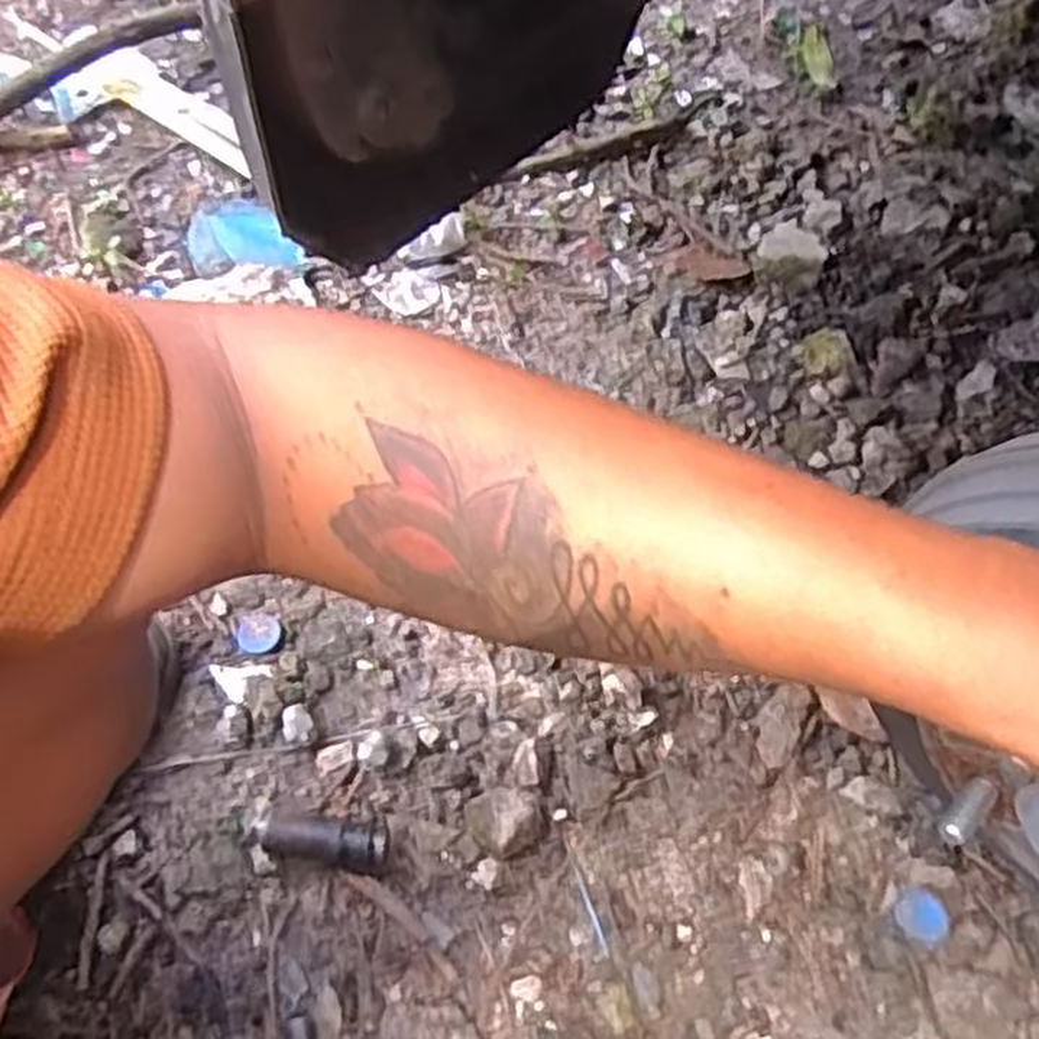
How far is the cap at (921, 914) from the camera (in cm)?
61.9
